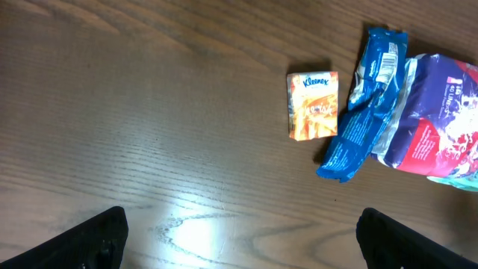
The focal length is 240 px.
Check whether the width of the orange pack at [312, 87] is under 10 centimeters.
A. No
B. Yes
B
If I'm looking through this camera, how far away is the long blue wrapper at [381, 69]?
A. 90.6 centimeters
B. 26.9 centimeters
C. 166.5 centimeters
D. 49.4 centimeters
B
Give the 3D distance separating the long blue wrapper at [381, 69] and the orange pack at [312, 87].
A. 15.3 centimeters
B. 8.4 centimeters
B
